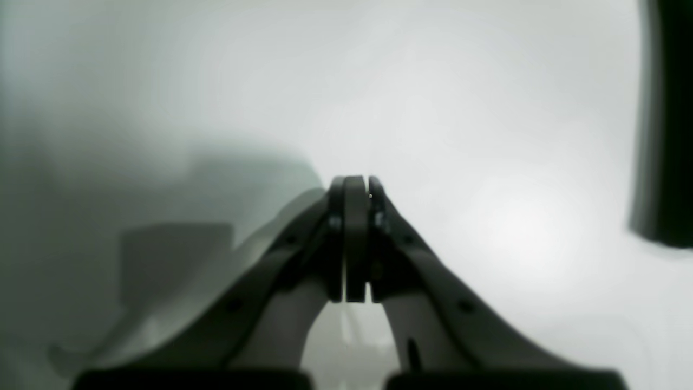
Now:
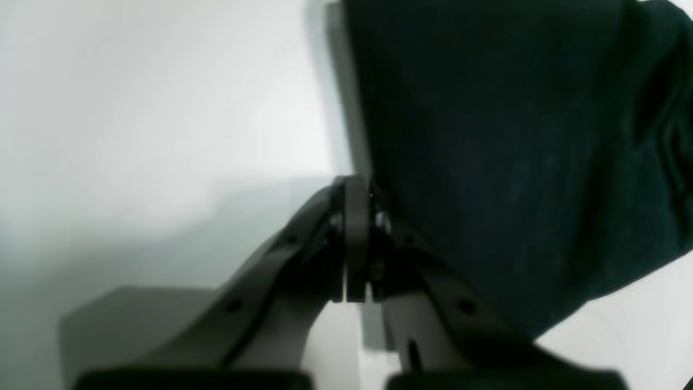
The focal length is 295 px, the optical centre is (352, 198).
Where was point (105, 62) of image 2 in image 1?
out of view
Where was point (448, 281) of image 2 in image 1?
on the gripper
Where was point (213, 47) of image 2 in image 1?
out of view
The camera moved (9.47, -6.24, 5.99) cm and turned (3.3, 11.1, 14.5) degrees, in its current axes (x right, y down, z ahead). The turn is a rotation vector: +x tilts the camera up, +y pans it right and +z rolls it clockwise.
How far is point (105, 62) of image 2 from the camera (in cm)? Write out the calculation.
Match in image 1: out of view, so can't triangulate
Depth ≈ 10.0 cm
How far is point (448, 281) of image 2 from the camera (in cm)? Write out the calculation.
Match in image 1: it moves with the camera, so can't triangulate
Depth ≈ 6.9 cm
